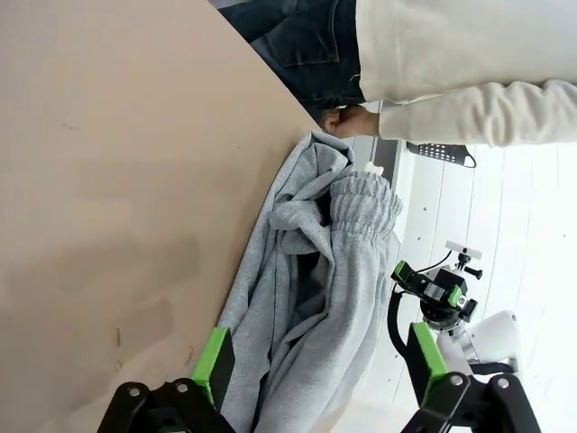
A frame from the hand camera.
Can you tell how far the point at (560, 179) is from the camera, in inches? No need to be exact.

Its depth is about 57in.

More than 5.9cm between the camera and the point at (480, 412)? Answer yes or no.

Yes

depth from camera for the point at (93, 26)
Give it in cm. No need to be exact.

It's roughly 8cm from the lens.

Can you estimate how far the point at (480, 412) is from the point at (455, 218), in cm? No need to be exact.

Best guess: 185cm.

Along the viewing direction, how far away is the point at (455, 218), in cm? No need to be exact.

It's roughly 168cm from the lens.

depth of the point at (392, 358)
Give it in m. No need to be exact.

Approximately 1.75m.

